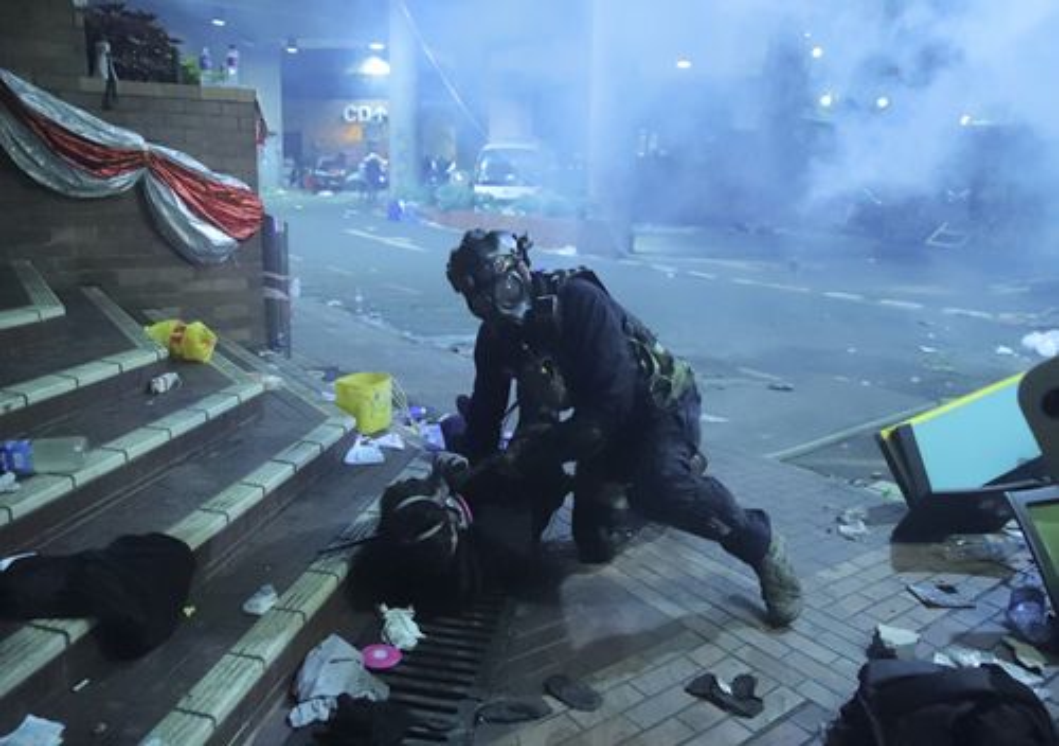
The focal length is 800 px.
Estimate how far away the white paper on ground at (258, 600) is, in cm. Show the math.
Endpoints: (246, 614), (275, 587)
True size ~ 15.6 cm
Apparent size = sqrt((275 - 246)**2 + (614 - 587)**2) = 40 px
Depth = focal length * true size / apparent size = 800 * 15.6 / 40 = 312.0 cm
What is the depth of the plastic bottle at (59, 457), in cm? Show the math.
Endpoints: (32, 455), (86, 455)
True size ~ 23.5 cm
Apparent size = 86 - 32 = 54 px
Depth = focal length * true size / apparent size = 800 * 23.5 / 54 = 348.1 cm
